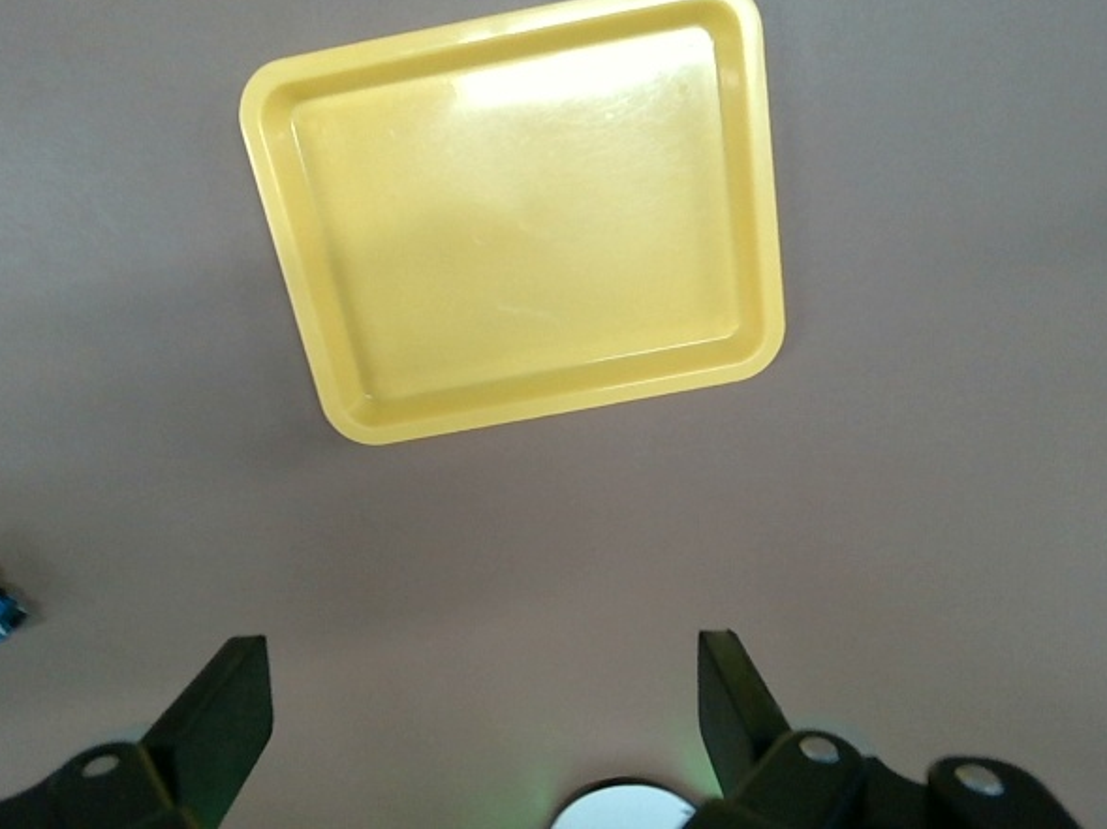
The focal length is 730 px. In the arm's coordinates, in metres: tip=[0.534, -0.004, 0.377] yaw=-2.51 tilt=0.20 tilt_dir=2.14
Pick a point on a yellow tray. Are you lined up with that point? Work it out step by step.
Yellow tray: pixel (521, 203)
Going straight down, the gripper lands at: (518, 298)
Gap right in the image ≈ 0.002 m
Gap up in the image ≈ 0.067 m
Image right, in the arm's axes = (cos(yaw), sin(yaw)) = (cos(-2.51), sin(-2.51)) = (-0.807, -0.590)
Image up, in the arm's axes = (-sin(yaw), cos(yaw)) = (0.590, -0.807)
Move = gap right × image right + gap up × image up = 0.002 × (-0.807, -0.590) + 0.067 × (0.590, -0.807) = (0.038, -0.055) m
New position = tip + move = (0.534, -0.004) + (0.038, -0.055) = (0.572, -0.059) m
Distance to move = √(0.038² + (-0.055)²) = 0.067 m
Lined up (within 0.02 m)? 0.067 ≥ 0.02, so no
